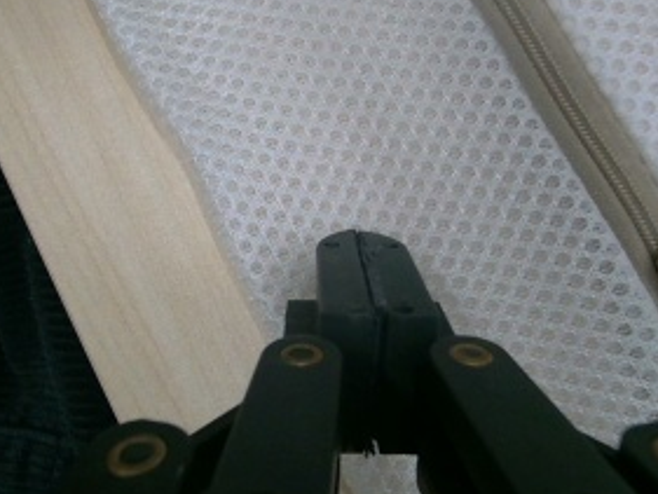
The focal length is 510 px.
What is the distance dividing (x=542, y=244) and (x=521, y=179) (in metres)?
0.015

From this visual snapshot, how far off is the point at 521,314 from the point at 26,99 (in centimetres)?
12.5

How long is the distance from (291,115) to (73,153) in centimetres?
5.3

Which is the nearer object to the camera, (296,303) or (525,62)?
(296,303)

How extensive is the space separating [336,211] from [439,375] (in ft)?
0.189

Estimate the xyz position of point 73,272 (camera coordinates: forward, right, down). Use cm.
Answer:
(11.7, -6.0, 0.6)

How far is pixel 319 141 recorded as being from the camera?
113 mm

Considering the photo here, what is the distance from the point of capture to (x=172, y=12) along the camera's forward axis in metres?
0.118

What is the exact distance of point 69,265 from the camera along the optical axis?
117mm

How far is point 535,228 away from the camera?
0.356 feet

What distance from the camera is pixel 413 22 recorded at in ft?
0.373

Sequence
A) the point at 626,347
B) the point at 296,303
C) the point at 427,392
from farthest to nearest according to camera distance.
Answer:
the point at 626,347 > the point at 296,303 > the point at 427,392

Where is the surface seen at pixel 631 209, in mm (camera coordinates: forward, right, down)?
(108, 63, -8)

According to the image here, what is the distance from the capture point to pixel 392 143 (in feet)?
0.368

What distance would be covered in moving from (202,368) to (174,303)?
16mm

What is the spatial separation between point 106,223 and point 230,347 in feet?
0.135

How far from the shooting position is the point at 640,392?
10.6cm

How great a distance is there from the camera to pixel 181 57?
117mm

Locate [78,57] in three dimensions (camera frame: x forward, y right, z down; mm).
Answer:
(120, -60, -46)

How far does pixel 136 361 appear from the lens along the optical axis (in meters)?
0.114

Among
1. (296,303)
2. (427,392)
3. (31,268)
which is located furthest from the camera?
(31,268)

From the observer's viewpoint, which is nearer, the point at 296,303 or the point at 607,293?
the point at 296,303

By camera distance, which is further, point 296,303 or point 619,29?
point 619,29
